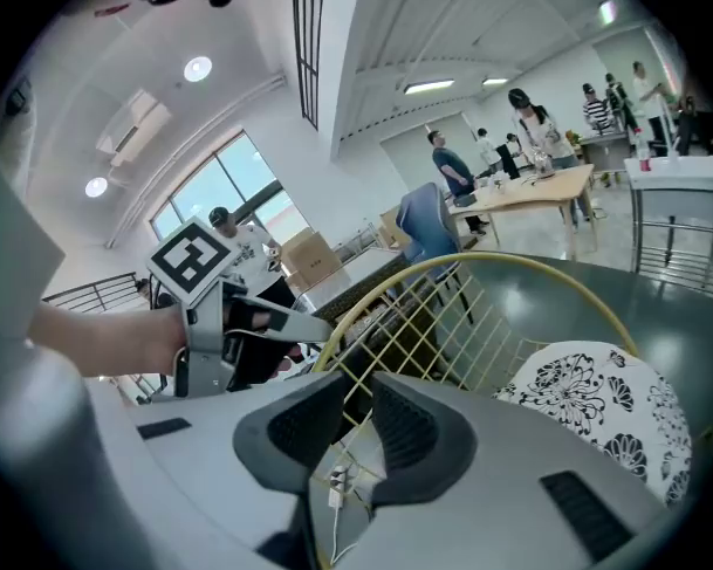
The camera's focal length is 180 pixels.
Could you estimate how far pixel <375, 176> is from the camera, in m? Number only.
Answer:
3.870
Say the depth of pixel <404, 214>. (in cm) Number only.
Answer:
116.1
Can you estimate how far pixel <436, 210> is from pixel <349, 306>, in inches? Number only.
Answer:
24.3
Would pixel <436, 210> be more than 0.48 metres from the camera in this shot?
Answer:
yep
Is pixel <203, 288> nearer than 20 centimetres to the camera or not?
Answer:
yep
